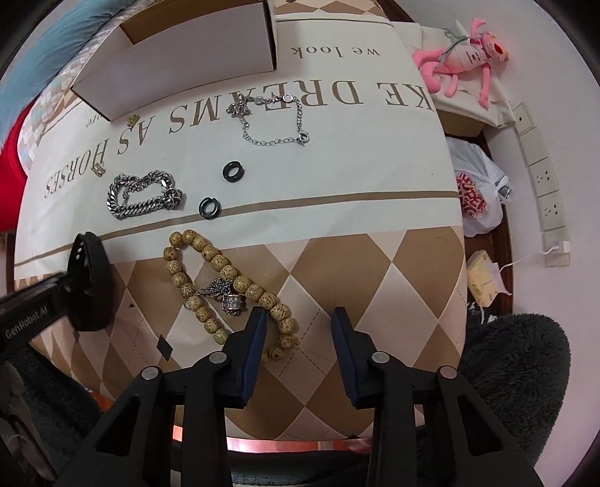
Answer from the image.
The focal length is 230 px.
The camera is separated from the spot at pixel (242, 278) by 129 mm.
From the viewpoint of this photo, the spot at pixel (233, 243) is 133 mm away.
Comparing how far the spot at pixel (420, 346) and the spot at pixel (492, 305) are from the camera, the farther is the spot at pixel (492, 305).
Measured point to point, the spot at pixel (233, 243) and the spot at pixel (429, 277) are 122 mm apart.
Relative to the camera, the spot at pixel (264, 251) sits at a depth of 132 mm.
